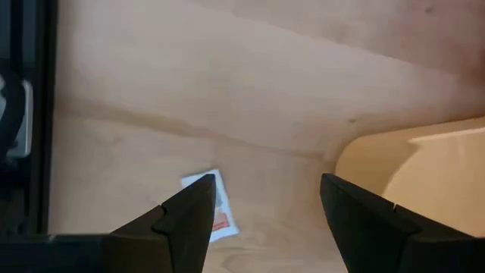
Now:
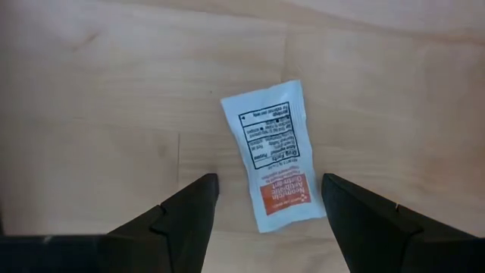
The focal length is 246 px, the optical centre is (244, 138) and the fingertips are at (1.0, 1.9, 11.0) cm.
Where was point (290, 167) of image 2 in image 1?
[218, 208]
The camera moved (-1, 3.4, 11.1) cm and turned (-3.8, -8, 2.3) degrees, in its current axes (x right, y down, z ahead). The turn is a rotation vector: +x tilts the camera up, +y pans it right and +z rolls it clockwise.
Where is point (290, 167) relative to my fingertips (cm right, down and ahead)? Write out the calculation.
In image 1: (218, 208)
Lens distortion: small
With the camera's turn undone = (218, 208) rotated by (3.8, 8, -2.3) degrees = (255, 191)
Disparity in x = 255 - 290 = -35 px
Pixels from centre = 255 - 244 = 11 px
Depth = (focal length * move right - pixels from centre * move ahead) / disparity = (246 * (-1) - 11 * 11.1) / (-35) = (-246 - 122.1) / (-35) = -368.1 / (-35) = 10.5 cm
Right of the camera = (x - centre x) * depth / focal length = (290 - 244) * 10.5 / 246 = 2.0 cm
Down from the camera = (y - centre y) * depth / focal length = (167 - 138) * 10.5 / 246 = 1.2 cm
Offset = (right, down, depth) - fingertips = (2.0, 1.2, 10.5) - (1.0, 1.9, 11.0) = (1.0, -0.7, -0.5) cm
Is that point where the fingertips would close? yes
